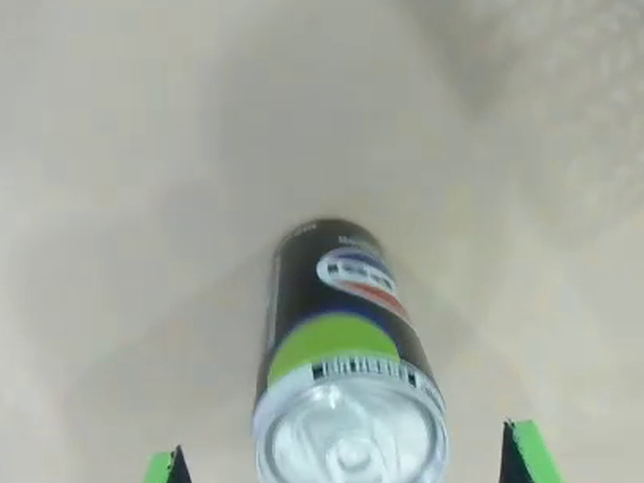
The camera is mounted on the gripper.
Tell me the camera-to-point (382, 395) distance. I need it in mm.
138mm.
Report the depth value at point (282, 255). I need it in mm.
268mm.
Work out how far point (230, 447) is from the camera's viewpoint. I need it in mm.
309mm.
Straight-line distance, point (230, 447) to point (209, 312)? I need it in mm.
86mm.
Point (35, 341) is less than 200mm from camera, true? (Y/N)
N.
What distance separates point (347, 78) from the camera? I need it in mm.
248mm.
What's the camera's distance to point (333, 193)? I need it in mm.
265mm.
